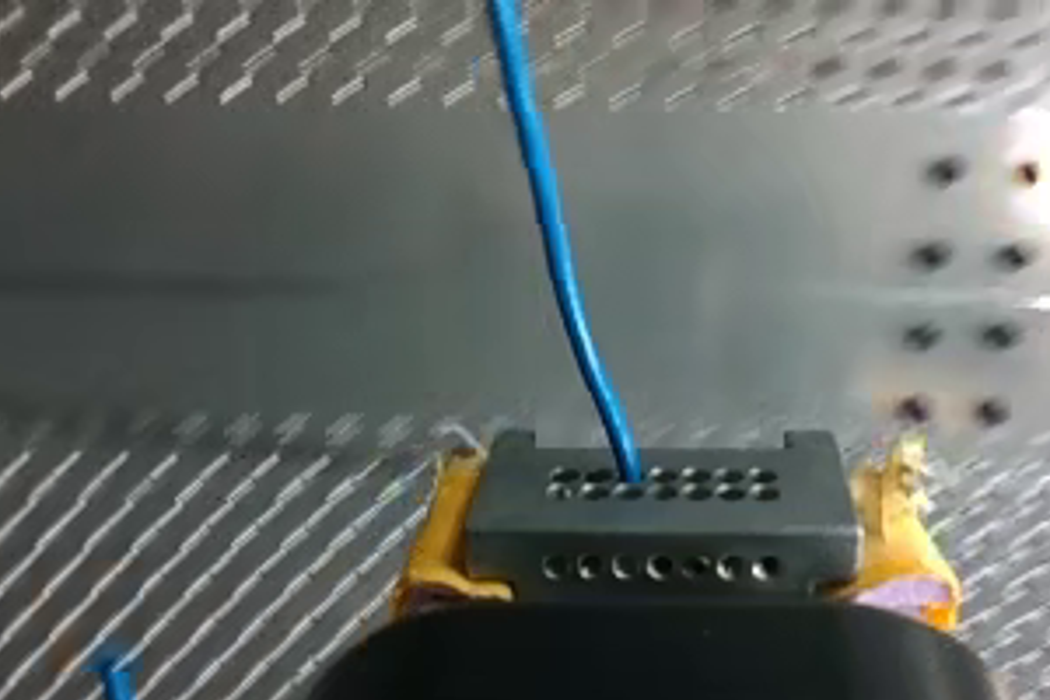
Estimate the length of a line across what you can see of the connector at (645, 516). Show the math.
Physical size ~ 4.3 cm
Edge pixels: (467, 516), (855, 516)
Apparent size = 855 - 467 = 388 px
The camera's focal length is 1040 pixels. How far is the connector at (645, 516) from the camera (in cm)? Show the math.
Distance = focal length * physical size / apparent size = 1040 * 4.3 / 388 = 11.5 cm
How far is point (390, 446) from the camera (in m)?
0.42
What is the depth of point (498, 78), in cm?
37.7
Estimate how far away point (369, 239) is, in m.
0.40
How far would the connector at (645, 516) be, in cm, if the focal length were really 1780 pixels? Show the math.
Distance = focal length * physical size / apparent size = 1780 * 4.3 / 388 = 19.7 cm
